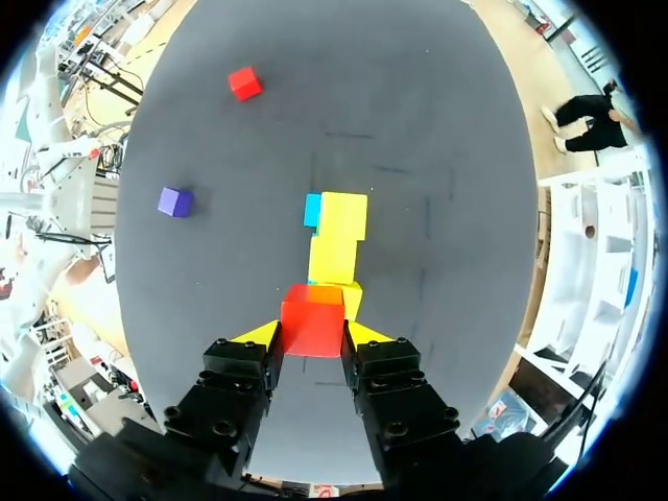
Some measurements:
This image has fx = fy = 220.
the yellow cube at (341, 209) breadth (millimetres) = 29
